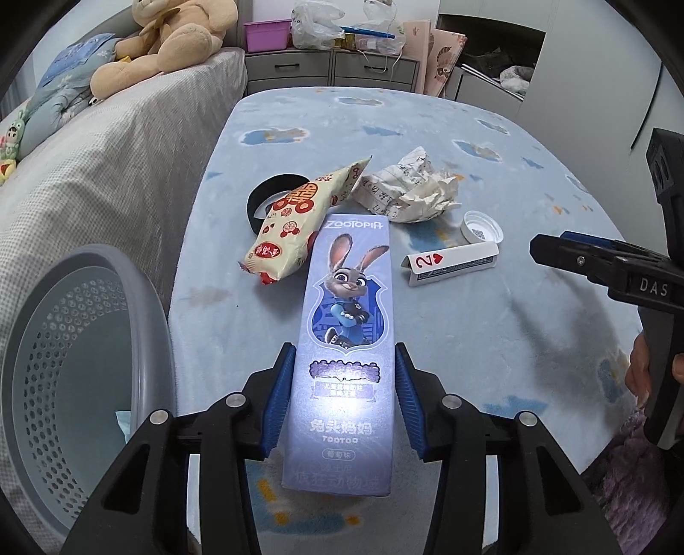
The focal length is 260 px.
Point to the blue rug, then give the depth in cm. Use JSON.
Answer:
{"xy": [470, 341], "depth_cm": 15.5}

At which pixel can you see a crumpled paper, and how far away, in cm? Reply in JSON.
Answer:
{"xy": [411, 192], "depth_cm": 18.8}

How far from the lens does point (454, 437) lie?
2.44 inches

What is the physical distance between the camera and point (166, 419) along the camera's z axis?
62 millimetres

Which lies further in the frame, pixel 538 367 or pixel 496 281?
pixel 496 281

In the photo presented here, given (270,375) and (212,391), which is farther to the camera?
(212,391)

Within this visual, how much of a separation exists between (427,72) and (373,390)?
172.2 centimetres

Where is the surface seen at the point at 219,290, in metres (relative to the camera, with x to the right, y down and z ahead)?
(-0.081, -0.001, 0.158)

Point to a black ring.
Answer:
(259,200)

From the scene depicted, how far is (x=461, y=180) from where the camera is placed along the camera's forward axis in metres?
0.258

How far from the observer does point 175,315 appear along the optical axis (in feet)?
0.477

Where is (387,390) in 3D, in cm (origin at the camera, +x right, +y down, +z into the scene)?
(1.8, 4.1, 10.2)

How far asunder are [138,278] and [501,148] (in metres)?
0.520

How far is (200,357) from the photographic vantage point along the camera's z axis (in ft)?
0.437

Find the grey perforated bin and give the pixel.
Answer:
(77,341)

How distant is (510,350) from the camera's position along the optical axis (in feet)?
0.500

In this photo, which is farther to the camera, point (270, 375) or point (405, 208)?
point (405, 208)

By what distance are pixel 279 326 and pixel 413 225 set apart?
13.3 centimetres

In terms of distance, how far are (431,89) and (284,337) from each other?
166.3 cm

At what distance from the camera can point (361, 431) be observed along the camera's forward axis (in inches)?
3.65

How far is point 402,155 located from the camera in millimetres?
271

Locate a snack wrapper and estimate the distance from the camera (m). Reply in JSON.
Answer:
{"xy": [294, 226], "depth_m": 0.141}

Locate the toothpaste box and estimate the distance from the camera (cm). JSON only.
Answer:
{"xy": [348, 324], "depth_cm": 11.7}
